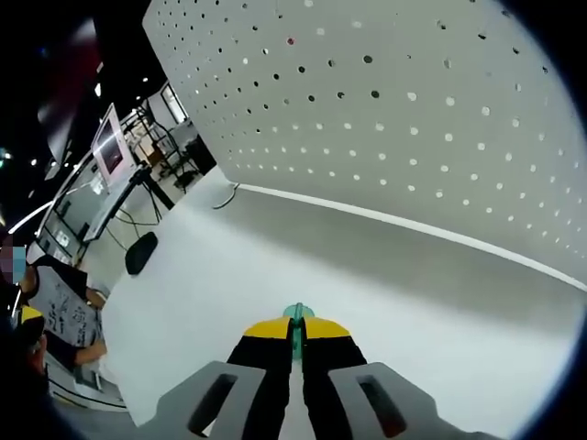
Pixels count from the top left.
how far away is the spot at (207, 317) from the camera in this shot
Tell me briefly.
Its depth is about 17.7 centimetres.
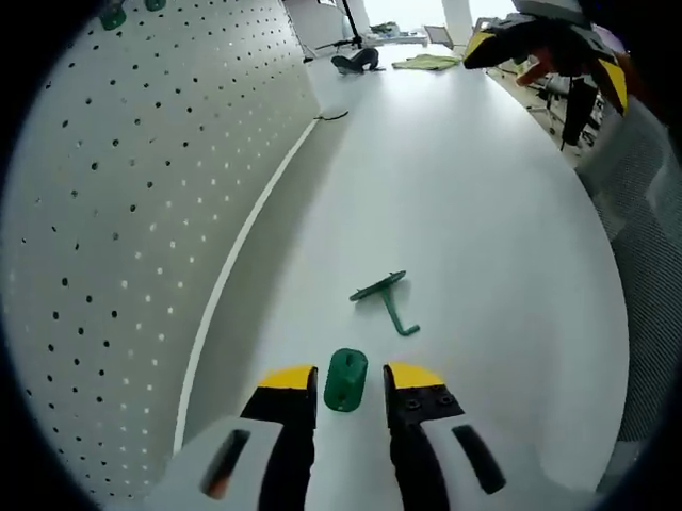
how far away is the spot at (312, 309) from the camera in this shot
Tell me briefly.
Its depth is about 17.4 centimetres.
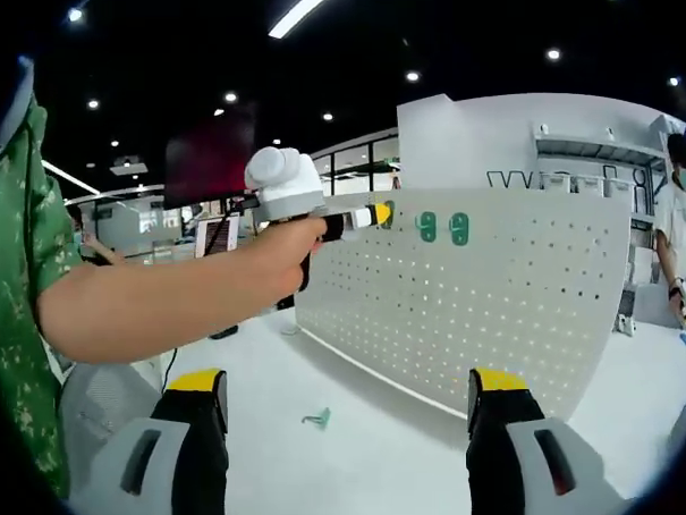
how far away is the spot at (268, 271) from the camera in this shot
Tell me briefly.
Its depth is about 20.6 centimetres.
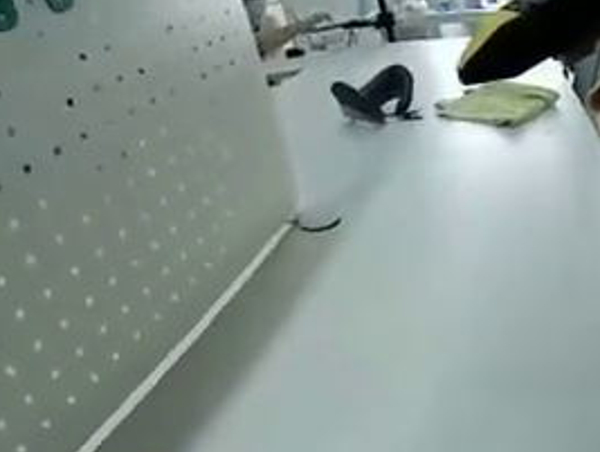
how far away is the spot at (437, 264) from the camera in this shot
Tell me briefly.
Its depth is about 44.9 centimetres.
